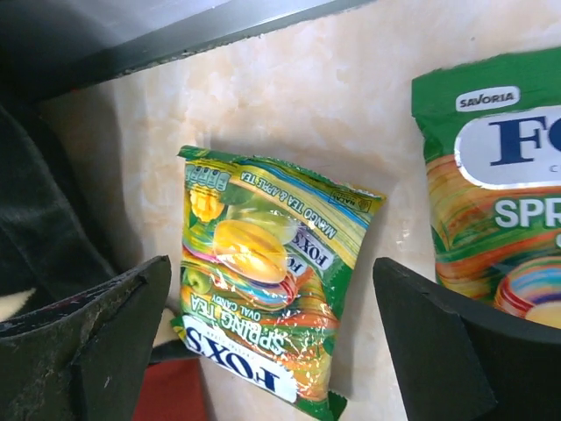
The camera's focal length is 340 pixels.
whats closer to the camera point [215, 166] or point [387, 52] Point [387, 52].
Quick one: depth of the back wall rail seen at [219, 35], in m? 0.222m.
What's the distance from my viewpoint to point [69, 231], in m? 0.242m.
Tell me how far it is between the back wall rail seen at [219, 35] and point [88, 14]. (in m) 0.088m.
